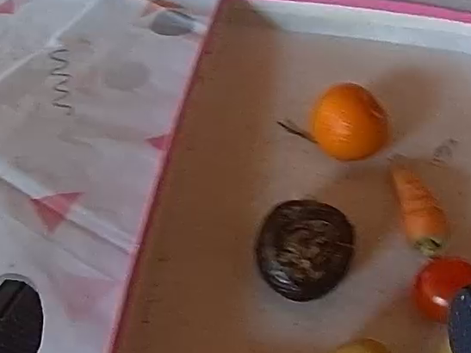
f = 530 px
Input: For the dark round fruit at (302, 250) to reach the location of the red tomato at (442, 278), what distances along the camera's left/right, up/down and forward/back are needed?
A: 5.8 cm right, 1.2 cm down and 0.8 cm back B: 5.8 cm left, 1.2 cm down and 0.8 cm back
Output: A
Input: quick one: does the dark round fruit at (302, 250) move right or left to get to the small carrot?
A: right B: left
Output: A
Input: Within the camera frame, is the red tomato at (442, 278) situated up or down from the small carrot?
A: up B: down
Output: B
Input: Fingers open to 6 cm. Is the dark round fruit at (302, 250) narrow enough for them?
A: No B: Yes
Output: B
